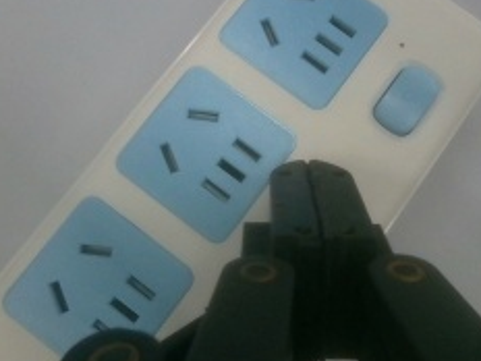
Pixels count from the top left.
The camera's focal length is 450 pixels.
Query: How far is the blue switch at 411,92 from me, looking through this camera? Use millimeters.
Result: Maybe 110 millimeters.
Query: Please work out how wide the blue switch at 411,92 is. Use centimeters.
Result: Somewhere near 1.0 centimeters.
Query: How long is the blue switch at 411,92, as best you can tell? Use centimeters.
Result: Roughly 1.8 centimeters.
